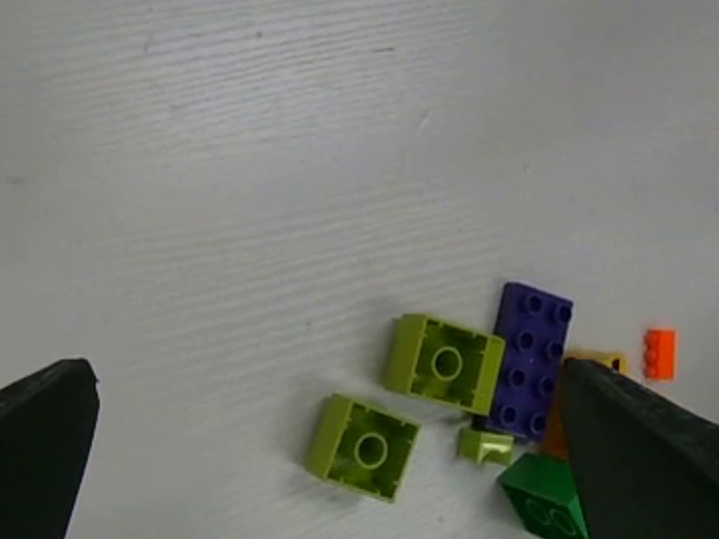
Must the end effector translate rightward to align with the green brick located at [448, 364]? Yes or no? Yes
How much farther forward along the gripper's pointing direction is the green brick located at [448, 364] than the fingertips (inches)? About 3.6 in
